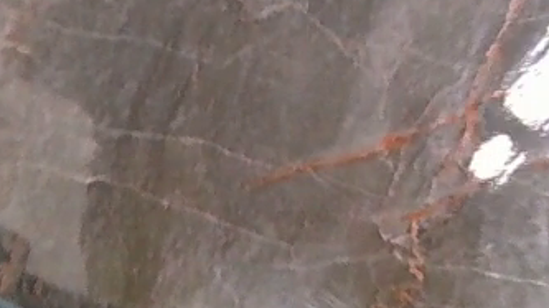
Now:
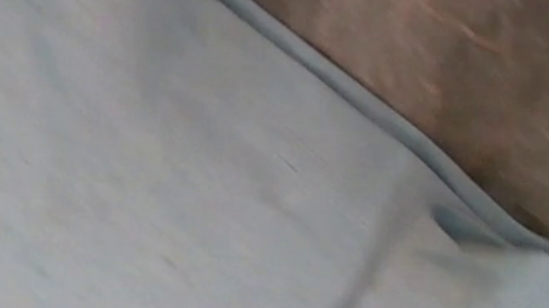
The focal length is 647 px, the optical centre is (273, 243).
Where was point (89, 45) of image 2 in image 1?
out of view
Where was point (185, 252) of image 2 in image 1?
out of view
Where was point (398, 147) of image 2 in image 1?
out of view
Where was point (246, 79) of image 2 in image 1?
out of view
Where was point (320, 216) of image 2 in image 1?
out of view
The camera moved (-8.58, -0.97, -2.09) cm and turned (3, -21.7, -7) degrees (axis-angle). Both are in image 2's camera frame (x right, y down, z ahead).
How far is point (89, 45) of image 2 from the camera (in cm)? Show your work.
In image 1: out of view, so can't triangulate
Depth by eye ≈ 15.3 cm
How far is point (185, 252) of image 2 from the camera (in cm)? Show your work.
In image 1: out of view, so can't triangulate
Depth by eye ≈ 16.3 cm
